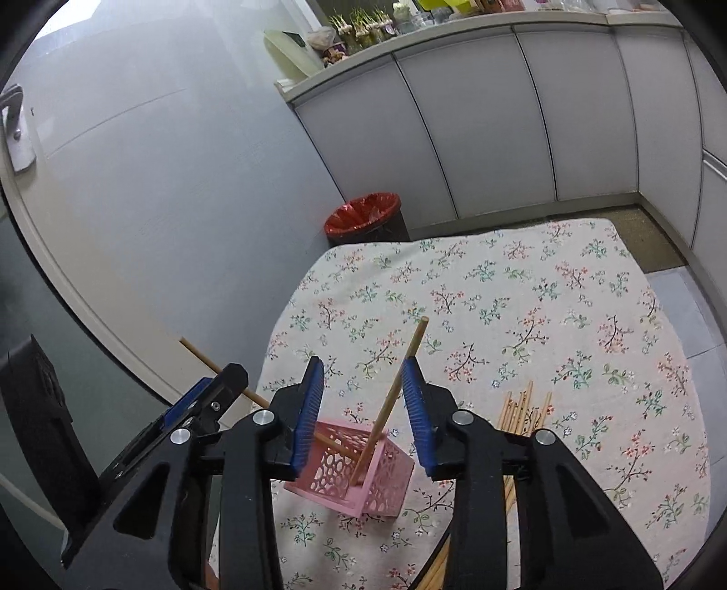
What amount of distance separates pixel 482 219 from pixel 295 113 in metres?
0.782

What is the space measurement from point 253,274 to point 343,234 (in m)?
0.288

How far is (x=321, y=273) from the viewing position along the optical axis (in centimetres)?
54.5

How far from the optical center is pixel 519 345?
295 mm

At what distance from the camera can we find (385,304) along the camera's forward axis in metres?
0.450

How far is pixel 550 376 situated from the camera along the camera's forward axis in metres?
0.249

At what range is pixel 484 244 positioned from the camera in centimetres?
44.3

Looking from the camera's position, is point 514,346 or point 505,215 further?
point 505,215

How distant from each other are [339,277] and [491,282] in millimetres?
273

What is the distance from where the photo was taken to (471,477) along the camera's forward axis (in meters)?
0.052

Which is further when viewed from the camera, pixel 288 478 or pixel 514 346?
pixel 514 346

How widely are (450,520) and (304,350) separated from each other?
1.089ft

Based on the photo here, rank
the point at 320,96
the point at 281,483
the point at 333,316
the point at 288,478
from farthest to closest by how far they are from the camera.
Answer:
the point at 320,96
the point at 333,316
the point at 281,483
the point at 288,478

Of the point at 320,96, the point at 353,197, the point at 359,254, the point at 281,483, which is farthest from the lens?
the point at 353,197

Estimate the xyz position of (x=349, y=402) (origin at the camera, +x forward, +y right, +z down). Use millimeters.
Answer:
(346, -18, 137)

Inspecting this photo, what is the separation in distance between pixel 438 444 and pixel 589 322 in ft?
1.051

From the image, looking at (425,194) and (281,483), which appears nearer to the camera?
(281,483)

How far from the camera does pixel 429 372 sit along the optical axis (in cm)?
32.9

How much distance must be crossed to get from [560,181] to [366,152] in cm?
70.0

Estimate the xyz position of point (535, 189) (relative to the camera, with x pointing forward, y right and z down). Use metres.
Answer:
(0.796, 0.603, -0.375)

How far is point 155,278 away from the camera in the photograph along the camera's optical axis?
40.4cm

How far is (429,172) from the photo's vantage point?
874mm

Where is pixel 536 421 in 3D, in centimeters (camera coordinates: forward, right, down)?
(22.4, 17.6, 12.7)
